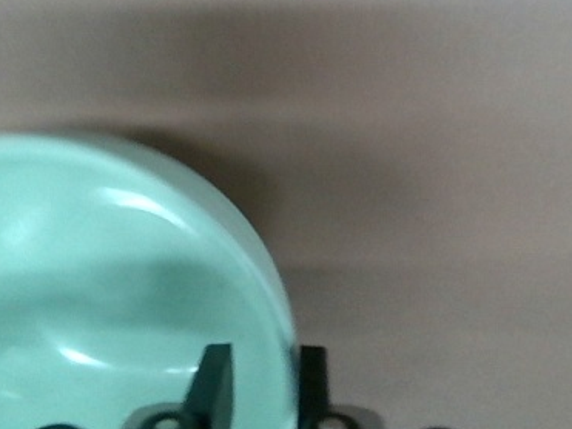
**Question:** From fingertips to the bowl at [42, 303], what's the distance? Answer in a sentence.
**Answer:** I estimate 9.3 cm.

